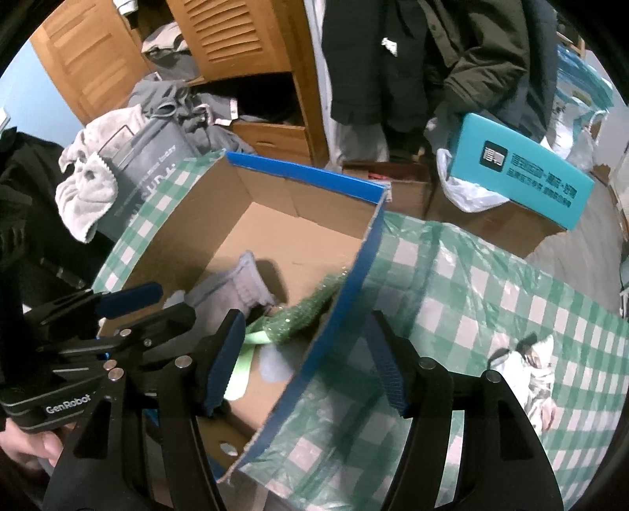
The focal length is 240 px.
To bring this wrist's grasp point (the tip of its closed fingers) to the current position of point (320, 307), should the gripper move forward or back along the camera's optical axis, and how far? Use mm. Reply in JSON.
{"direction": "forward", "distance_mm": 99}

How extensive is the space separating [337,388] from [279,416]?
0.09 metres

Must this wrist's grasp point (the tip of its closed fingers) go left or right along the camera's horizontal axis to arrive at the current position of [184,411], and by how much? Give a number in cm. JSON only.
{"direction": "left", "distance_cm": 3.5}

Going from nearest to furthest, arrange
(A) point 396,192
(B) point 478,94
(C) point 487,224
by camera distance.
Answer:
(B) point 478,94 < (C) point 487,224 < (A) point 396,192

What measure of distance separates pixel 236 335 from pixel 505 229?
608 millimetres

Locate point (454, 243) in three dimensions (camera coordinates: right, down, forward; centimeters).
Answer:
(19.3, -1.3, 26.9)

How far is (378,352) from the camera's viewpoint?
9.6 cm

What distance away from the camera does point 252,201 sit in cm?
39.1

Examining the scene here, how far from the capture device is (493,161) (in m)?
0.32

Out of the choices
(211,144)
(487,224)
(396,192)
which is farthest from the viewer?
(211,144)

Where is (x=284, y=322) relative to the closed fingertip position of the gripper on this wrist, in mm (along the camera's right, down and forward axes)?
(-20, 29, 97)

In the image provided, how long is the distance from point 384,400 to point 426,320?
0.10 metres

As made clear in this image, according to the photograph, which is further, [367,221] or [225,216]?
[225,216]

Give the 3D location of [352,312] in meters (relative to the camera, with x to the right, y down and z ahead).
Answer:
(0.057, 0.068, 0.277)

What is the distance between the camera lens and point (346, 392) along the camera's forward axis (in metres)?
0.23

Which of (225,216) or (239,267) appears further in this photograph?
(225,216)

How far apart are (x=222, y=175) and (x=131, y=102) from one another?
28.16 inches

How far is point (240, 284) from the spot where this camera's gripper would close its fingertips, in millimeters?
132

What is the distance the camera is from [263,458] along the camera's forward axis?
20.5 centimetres

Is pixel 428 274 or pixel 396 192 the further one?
pixel 396 192

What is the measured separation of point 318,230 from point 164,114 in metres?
0.48

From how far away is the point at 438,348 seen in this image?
227 mm

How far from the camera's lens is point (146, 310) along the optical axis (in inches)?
10.30

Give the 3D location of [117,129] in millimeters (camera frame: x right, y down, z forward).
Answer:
(-548, -366, 482)

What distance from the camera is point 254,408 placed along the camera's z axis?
0.24 metres

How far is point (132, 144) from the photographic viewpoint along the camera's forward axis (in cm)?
41.2

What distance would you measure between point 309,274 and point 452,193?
0.33 m
